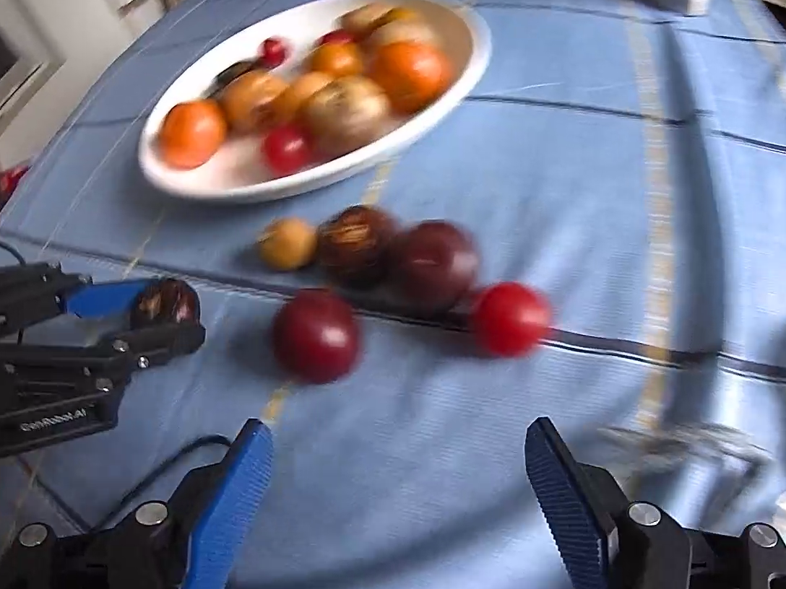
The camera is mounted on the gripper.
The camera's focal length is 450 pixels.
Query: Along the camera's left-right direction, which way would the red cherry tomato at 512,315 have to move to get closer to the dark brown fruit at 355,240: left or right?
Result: left
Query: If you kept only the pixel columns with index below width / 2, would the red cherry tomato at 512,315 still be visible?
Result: no
